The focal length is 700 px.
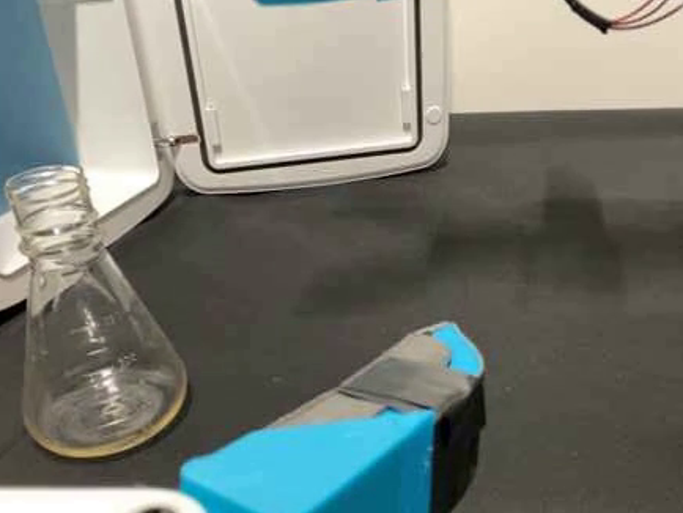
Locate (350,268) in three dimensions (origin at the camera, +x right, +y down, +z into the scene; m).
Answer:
(0.006, 0.009, 0.509)

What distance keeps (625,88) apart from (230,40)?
452 millimetres

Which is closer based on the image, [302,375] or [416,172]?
[302,375]

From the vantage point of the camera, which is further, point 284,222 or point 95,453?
point 284,222

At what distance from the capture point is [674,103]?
0.80 m

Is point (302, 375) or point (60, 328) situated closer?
point (60, 328)

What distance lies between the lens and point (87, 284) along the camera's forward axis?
327 mm

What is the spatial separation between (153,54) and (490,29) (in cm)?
38.5

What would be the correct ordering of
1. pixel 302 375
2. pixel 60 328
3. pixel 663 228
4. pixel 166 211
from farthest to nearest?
1. pixel 166 211
2. pixel 663 228
3. pixel 302 375
4. pixel 60 328

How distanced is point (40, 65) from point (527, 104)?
52.0 cm

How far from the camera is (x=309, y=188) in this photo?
26.44 inches

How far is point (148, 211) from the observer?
63.0 centimetres

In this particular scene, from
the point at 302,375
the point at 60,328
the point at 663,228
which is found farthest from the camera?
the point at 663,228

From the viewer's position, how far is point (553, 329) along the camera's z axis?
41.1cm

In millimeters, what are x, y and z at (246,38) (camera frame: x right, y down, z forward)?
(-83, -190, 622)

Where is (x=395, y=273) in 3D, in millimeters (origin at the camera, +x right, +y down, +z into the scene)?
(38, 12, 495)

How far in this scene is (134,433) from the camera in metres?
0.34

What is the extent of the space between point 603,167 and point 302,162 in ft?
0.91

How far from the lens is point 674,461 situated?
30.8 centimetres

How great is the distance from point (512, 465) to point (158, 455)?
16.7 centimetres

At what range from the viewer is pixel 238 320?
0.45m

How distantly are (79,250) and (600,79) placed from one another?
658 millimetres

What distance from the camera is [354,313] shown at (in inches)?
17.63
